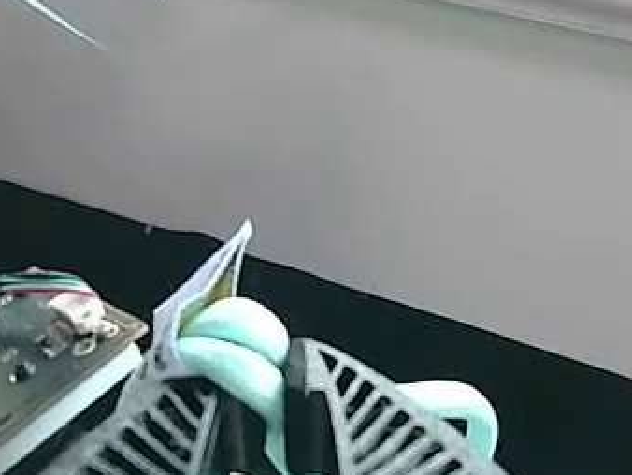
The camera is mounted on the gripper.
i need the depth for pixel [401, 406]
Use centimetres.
11.5cm

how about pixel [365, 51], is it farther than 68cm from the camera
no

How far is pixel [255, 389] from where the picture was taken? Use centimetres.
12.7cm

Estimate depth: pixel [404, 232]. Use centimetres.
60.3cm

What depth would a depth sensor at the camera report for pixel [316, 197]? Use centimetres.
61.6cm

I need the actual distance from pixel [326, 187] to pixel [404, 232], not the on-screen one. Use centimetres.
6.5cm

